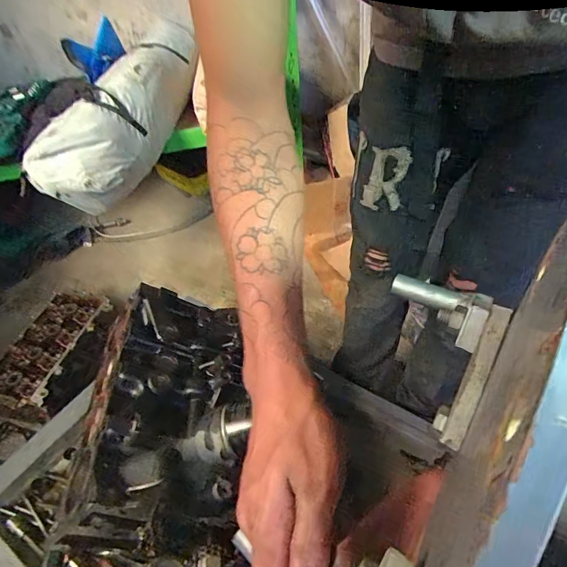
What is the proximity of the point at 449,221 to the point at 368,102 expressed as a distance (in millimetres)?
199

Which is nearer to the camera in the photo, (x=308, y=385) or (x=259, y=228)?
(x=308, y=385)

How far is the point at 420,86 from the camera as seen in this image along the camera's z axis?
0.480m

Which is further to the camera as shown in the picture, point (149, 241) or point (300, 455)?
point (149, 241)

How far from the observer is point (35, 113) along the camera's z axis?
127.8cm

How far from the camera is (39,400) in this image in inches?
35.27

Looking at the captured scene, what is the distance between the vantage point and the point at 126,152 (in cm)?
107.3

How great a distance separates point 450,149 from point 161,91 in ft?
3.344

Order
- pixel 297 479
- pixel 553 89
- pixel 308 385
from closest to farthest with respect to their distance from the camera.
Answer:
pixel 297 479
pixel 308 385
pixel 553 89

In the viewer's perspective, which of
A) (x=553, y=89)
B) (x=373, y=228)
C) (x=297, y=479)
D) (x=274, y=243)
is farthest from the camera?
(x=373, y=228)

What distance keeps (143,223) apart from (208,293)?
0.444 m

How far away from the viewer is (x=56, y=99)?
1366 millimetres

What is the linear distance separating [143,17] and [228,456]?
5.290ft

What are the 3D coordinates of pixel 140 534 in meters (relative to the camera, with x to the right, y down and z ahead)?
(-0.164, 0.288, 0.458)

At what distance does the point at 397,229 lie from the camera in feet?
1.910

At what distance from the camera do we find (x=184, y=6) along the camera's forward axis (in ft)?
4.745

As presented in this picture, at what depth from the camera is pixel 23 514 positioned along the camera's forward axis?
69.2cm

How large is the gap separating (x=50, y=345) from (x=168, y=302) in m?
0.568

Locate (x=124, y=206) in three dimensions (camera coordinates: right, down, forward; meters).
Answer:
(-0.557, -0.269, 1.401)

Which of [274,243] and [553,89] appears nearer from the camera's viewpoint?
[274,243]

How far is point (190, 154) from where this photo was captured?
1.311 m

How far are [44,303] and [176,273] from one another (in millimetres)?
422

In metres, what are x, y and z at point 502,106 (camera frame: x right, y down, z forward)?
(0.251, -0.203, 0.458)
